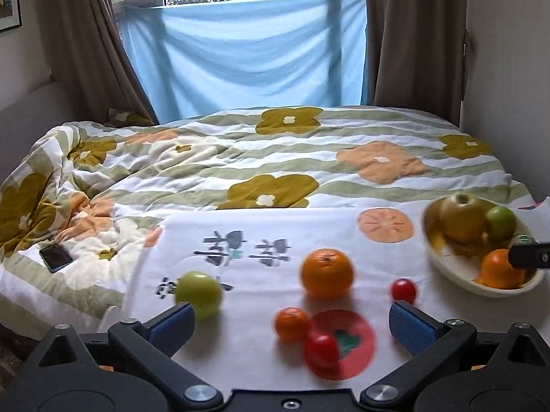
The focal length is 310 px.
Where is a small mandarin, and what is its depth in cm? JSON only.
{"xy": [291, 323], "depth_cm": 29.5}
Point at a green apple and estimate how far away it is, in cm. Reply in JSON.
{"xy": [198, 294], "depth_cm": 31.1}
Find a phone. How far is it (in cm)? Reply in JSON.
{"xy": [55, 257], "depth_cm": 68.9}
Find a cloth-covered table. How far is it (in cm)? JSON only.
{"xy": [256, 233], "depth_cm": 44.3}
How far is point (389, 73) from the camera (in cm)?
134.0
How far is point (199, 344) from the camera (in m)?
0.308
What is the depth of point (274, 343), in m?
0.308
